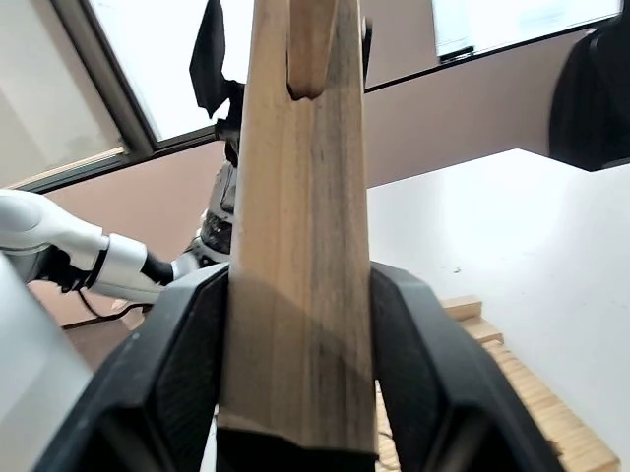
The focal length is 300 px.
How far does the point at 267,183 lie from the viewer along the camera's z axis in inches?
3.71

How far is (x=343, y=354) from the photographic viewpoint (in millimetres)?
79

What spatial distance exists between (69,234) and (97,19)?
1.54 m

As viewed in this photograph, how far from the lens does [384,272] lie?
0.274 feet

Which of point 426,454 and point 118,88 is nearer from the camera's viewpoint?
point 426,454

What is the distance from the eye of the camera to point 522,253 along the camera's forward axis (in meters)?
0.48

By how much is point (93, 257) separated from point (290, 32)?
0.39 metres

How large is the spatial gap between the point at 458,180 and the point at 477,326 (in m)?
0.53

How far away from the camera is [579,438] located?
0.783 ft

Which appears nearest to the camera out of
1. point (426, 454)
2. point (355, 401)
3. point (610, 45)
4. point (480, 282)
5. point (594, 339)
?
point (426, 454)

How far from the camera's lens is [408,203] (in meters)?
0.74

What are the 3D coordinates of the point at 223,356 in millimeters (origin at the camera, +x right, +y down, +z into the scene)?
(-22, 28, 81)

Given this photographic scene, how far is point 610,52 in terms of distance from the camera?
3.276 ft

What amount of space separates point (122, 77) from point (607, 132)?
201.7 centimetres

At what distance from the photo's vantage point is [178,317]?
6.5cm

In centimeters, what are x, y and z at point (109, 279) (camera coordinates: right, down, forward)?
(-24.9, 3.4, 38.1)

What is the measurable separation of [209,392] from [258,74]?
10.2 cm

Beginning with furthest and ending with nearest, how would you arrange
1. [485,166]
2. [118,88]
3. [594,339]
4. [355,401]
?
[118,88] > [485,166] > [594,339] > [355,401]

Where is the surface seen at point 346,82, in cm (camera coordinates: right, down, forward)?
(1.4, -5.9, 10.4)

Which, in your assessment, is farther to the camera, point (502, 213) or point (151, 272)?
point (502, 213)

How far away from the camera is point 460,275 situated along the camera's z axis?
1.555 feet

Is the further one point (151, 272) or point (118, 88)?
point (118, 88)

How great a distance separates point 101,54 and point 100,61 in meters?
0.03
